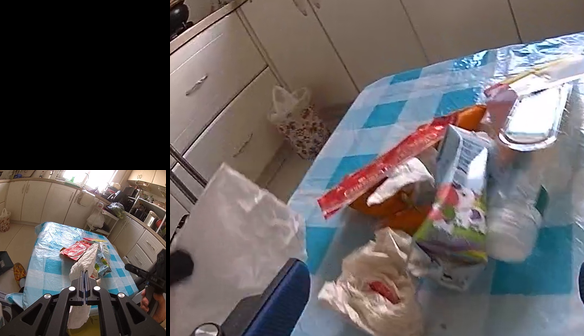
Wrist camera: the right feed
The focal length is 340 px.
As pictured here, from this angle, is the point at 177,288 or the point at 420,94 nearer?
the point at 177,288

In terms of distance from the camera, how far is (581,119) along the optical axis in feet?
0.85

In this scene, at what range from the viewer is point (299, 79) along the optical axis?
1.54 metres

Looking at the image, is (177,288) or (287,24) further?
(287,24)

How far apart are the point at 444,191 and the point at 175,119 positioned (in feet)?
4.04

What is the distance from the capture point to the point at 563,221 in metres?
0.21

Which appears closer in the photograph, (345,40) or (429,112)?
(429,112)

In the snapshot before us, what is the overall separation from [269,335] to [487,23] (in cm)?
118.0

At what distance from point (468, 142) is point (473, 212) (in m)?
0.07

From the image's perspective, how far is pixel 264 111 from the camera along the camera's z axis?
58.70 inches

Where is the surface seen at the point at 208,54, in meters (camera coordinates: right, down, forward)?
(-0.735, -0.467, 1.240)

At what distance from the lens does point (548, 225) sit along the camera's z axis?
0.717 feet

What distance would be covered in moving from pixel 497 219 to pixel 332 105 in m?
1.47

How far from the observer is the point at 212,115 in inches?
49.41

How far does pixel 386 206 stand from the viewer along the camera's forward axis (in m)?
0.28

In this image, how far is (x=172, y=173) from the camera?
72.6 centimetres

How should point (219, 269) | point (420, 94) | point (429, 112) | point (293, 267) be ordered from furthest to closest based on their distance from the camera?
point (420, 94), point (429, 112), point (219, 269), point (293, 267)

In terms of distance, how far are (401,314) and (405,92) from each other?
35.3cm

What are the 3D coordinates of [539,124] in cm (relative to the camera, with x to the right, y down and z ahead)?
(11.9, -3.3, 22.5)

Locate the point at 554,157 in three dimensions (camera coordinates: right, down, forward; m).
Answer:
(0.124, -0.008, 0.212)

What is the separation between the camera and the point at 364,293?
22.6 centimetres

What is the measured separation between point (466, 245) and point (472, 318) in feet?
0.20

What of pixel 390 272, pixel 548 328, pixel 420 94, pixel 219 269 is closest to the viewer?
pixel 548 328
